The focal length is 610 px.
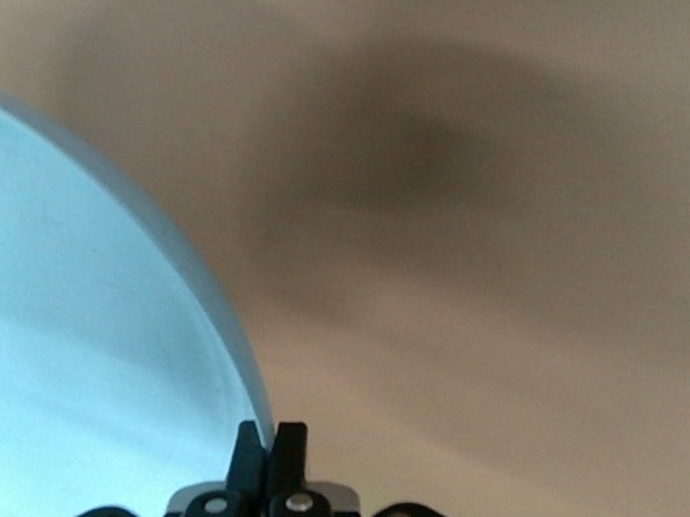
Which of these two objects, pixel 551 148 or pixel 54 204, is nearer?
pixel 54 204

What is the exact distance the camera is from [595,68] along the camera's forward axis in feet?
0.620

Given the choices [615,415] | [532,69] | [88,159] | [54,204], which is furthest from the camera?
[615,415]

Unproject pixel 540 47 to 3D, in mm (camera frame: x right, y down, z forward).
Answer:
(62, -67, 193)

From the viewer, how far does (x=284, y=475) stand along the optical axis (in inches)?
5.19

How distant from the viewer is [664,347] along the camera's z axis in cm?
23.3

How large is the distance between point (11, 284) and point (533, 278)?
0.187m

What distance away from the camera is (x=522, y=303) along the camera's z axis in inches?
9.85

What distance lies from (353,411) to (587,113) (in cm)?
20.9

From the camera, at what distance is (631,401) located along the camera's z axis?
25.4 centimetres

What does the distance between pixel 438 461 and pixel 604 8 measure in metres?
0.240

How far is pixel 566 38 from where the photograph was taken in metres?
0.188

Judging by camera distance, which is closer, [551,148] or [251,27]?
[551,148]

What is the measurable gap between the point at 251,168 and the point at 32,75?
0.453 feet

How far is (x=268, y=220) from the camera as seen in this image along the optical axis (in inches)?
11.35

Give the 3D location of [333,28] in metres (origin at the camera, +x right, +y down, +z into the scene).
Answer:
(-0.004, -0.085, 0.219)

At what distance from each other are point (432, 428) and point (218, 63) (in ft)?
0.683

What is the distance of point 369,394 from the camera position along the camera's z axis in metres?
0.327

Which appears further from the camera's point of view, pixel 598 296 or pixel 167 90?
pixel 167 90

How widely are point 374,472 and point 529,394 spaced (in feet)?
0.428

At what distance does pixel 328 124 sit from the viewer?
0.799 feet

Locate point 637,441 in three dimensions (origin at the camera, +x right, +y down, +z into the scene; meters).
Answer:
(0.123, 0.077, 0.264)

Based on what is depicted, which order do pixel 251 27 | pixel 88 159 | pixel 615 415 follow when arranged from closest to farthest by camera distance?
pixel 88 159 < pixel 251 27 < pixel 615 415
